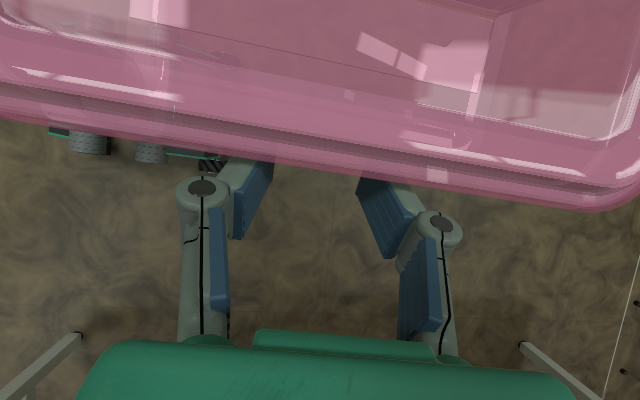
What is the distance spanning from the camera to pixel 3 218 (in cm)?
118.8

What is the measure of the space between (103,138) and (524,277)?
1862 millimetres

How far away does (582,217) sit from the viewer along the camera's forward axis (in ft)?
4.829

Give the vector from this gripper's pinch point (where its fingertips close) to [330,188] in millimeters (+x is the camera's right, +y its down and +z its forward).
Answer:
(46, -41, 1185)

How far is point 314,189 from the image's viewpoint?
130.5 cm

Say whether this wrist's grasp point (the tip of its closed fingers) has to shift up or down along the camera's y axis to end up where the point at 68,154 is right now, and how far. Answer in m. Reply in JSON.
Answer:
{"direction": "up", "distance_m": 0.170}

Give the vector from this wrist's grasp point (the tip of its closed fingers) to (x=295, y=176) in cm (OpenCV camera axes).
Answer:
(-10.5, -9.2, 116.0)

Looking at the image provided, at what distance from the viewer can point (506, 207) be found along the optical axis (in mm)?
1419

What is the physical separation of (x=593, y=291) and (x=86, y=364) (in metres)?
2.467

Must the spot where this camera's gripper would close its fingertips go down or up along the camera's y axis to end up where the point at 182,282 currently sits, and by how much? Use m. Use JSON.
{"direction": "down", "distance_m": 0.029}

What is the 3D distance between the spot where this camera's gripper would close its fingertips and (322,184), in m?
1.180

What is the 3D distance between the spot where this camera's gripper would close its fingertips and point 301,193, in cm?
117.8

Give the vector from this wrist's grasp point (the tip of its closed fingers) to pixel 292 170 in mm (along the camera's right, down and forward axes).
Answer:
(-117, -117, 1155)

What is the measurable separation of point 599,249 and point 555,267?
0.248 metres

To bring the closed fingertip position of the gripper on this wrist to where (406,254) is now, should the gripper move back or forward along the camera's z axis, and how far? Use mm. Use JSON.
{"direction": "back", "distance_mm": 22}

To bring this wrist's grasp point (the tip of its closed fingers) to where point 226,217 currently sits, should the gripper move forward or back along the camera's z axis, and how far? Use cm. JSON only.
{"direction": "back", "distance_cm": 3.3}

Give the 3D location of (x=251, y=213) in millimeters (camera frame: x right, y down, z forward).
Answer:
(-25, 5, 110)

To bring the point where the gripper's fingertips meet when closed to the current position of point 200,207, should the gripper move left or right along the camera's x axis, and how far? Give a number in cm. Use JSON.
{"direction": "left", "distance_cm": 3.3}

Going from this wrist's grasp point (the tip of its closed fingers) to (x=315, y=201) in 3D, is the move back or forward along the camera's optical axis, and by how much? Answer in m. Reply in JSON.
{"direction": "forward", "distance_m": 1.187}

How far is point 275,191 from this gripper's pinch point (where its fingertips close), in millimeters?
1177
